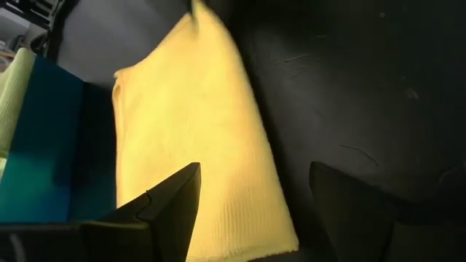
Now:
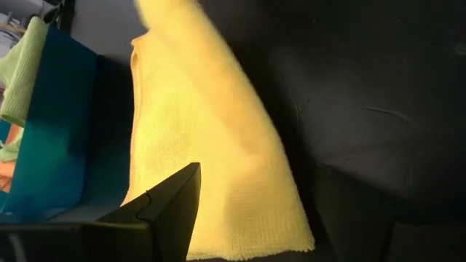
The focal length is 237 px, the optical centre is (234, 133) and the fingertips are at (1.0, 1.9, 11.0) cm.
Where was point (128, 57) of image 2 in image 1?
[111, 89]
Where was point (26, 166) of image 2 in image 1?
[7, 198]
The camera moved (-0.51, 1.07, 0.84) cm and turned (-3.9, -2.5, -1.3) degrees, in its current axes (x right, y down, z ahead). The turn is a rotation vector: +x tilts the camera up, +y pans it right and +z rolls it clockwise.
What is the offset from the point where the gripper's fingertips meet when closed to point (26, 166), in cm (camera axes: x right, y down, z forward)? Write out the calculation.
Same point in image 1: (7, 198)
Lens distortion: small
With the camera's turn undone = (7, 198) rotated by (3.9, 2.5, 1.3) degrees = (28, 174)
Parallax in y = 174 - 166 = 8 px, too small to triangulate
Estimated depth ≈ 24.7 cm
Right of the camera ≈ -22.1 cm
Down from the camera ≈ 3.5 cm
Offset = (right, down, depth) - fingertips = (-22.1, 3.5, 24.7) - (1.0, 1.9, 11.0) = (-23.1, 1.6, 13.7) cm
If I closed now, would that point be between the fingertips? no
